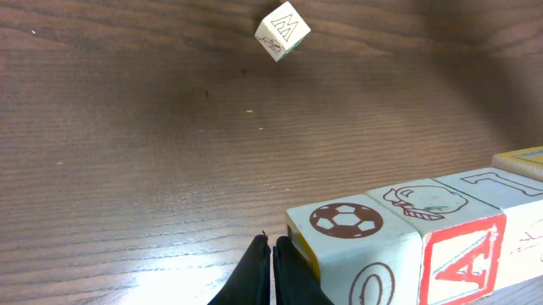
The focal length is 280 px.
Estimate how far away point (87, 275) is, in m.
0.196
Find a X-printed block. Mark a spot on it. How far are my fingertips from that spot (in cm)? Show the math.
Where the fingertips would meet: at (270, 250), depth ≈ 9.5 cm
X-printed block: at (283, 29), depth ≈ 21.8 cm
Ahead = object depth - fingertip depth = 21.8 - 9.5 = 12.3 cm
Right of the fingertips ≈ 0.9 cm
Down from the fingertips ≈ -13.2 cm
Total distance = √(ahead² + right² + down²) = √(12.3² + 0.9² + (-13.2)²) = 18.1 cm
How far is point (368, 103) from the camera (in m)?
0.275
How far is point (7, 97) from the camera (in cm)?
18.8
